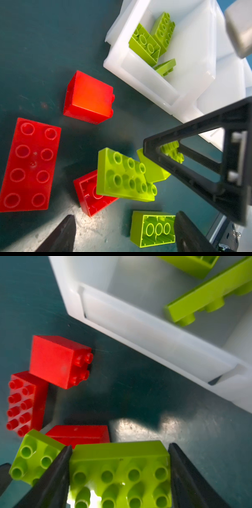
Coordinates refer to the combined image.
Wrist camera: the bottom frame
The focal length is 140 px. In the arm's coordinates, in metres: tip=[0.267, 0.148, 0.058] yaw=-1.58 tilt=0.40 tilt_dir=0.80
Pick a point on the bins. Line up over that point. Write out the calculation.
Bins: pixel (151, 343)
Where the gripper would land: (112, 452)
Offset right in the picture ≈ 0.022 m
Offset up in the picture ≈ 0.067 m
Picture right, in the arm's axes = (cos(yaw), sin(yaw)) = (cos(-1.58), sin(-1.58)) = (-0.009, -1.000)
Picture up, in the arm's axes = (-sin(yaw), cos(yaw)) = (1.000, -0.009)
Move = offset right × picture right + offset up × picture up = 0.022 × (-0.009, -1.000) + 0.067 × (1.000, -0.009) = (0.067, -0.023) m
New position = tip + move = (0.267, 0.148) + (0.067, -0.023) = (0.334, 0.125) m
Length of the move = √(0.067² + (-0.023)²) = 0.071 m
Lined up already (within 0.02 m)? 0.071 ≥ 0.02, so no
